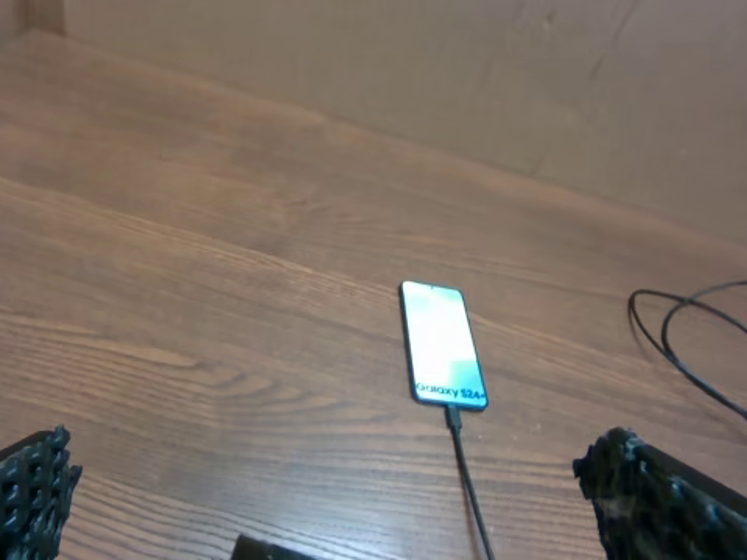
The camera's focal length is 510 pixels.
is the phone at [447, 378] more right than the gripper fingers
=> Yep.
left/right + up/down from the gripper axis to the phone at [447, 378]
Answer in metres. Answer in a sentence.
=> Move 0.133 m right and 0.234 m down.
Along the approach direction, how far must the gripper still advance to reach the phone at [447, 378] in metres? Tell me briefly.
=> 0.336 m from the fingertips.
